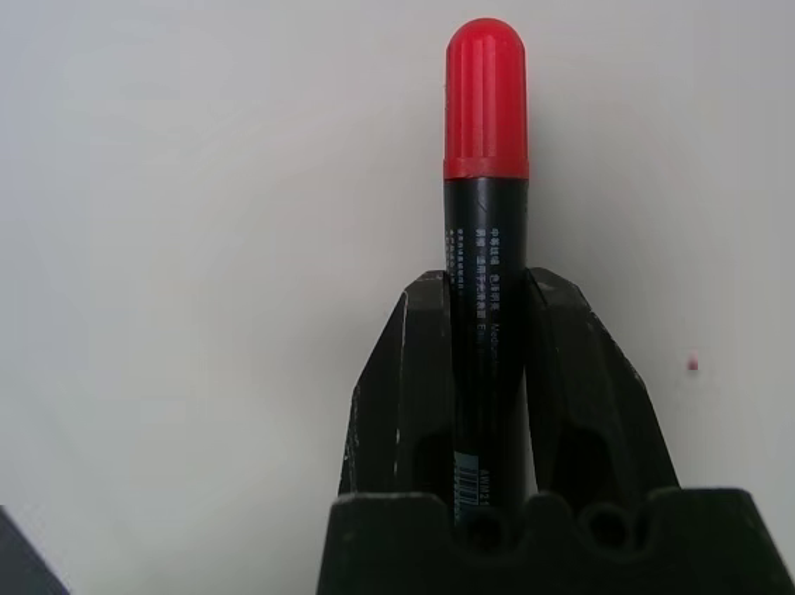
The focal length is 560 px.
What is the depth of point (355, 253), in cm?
17.4
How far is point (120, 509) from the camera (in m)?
0.171
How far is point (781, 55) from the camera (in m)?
0.188
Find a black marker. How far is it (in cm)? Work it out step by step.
Pixel: (486, 104)
Opposite edges: (448, 270), (524, 270)
Apparent size = 524 - 448 = 76 px
Actual size ≈ 1.6 cm
Distance from the camera = focal length × actual size / apparent size = 560 × 1.6 / 76 = 11.8 cm
